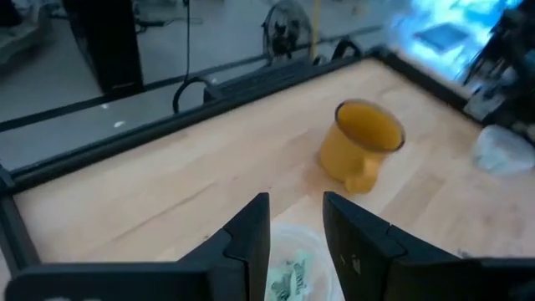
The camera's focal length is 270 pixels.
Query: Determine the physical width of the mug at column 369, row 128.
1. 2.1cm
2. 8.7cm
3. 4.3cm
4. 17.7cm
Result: 2. 8.7cm
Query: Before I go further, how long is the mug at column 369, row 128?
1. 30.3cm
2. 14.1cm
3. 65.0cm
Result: 2. 14.1cm
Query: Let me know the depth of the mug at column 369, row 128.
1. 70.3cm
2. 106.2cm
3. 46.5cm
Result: 3. 46.5cm
